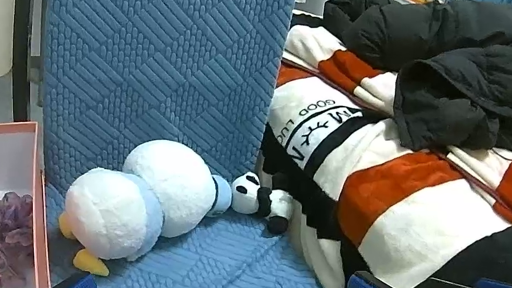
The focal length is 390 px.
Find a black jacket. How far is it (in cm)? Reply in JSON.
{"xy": [479, 76], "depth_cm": 62.5}
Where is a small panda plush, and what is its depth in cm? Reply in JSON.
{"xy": [251, 198], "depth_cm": 62.6}
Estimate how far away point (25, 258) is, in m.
0.43
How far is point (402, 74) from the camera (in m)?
0.62
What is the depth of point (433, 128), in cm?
59.3
